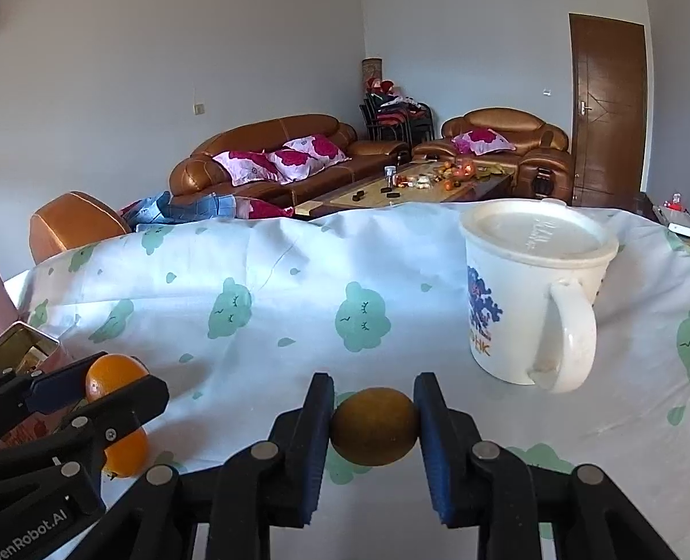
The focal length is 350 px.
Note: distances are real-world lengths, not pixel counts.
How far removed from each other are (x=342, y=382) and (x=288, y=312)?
0.100 m

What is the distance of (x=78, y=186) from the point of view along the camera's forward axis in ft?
6.193

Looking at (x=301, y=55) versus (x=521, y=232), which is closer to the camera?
(x=521, y=232)

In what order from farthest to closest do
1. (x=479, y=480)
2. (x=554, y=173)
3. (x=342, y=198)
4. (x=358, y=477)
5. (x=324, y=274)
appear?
(x=554, y=173) > (x=342, y=198) > (x=324, y=274) > (x=358, y=477) > (x=479, y=480)

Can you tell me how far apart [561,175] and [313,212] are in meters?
2.247

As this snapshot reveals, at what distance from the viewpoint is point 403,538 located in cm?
12.6

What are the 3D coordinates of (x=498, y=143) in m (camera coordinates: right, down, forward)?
(1.426, -1.313, 2.923)

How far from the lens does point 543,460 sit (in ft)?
0.482

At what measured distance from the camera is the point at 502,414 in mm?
181

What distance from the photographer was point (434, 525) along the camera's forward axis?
129 mm

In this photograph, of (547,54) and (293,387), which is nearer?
(293,387)

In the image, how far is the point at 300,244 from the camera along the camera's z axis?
32.8 cm

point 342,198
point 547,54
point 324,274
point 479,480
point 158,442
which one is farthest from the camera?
point 547,54

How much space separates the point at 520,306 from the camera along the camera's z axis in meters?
0.170

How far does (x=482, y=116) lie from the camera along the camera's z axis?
10.658 feet

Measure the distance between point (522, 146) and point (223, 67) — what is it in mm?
2908

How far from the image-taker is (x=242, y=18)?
99.74 inches

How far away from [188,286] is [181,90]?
2.818 metres

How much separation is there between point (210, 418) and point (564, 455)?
215 millimetres

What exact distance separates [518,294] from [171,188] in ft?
9.243

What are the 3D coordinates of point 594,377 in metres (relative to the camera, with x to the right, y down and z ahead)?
(0.167, 0.065, 0.186)

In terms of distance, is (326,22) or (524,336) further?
(326,22)

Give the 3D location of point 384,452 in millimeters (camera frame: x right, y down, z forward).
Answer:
(11, 53, 98)
